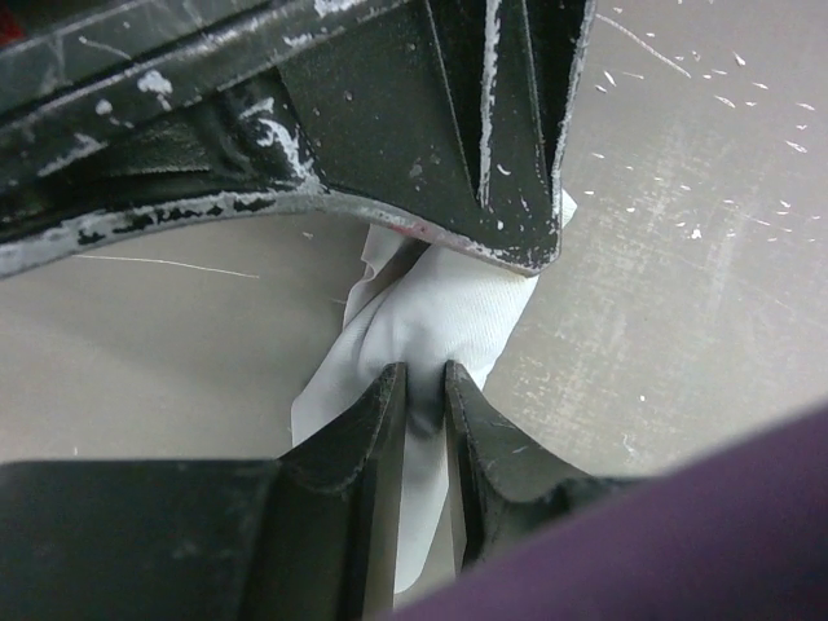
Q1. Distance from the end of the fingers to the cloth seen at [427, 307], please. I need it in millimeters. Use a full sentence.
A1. The Euclidean distance from the gripper fingertips to the cloth seen at [427, 307] is 23 millimeters.

